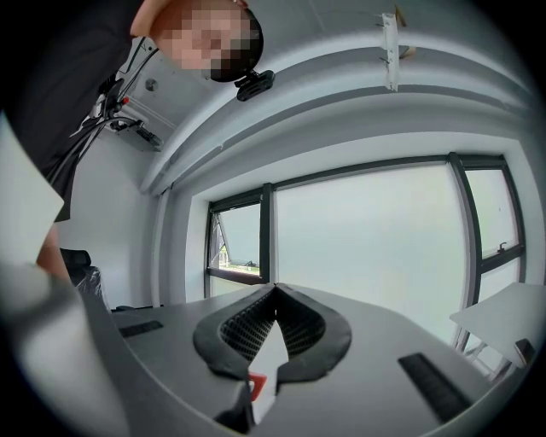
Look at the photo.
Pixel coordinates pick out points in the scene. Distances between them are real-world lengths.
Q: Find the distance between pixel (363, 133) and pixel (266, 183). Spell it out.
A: eighty-four centimetres
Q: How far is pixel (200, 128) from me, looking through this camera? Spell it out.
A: eighty-five centimetres
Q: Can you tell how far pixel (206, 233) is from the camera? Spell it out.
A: one hundred forty-seven centimetres
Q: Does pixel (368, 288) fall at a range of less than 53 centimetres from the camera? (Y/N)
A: N
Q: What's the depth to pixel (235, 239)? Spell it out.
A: one hundred fifty-three centimetres
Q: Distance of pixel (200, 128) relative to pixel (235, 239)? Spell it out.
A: one hundred twenty-two centimetres
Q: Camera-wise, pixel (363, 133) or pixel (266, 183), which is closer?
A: pixel (363, 133)
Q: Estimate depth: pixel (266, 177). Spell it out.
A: one hundred four centimetres
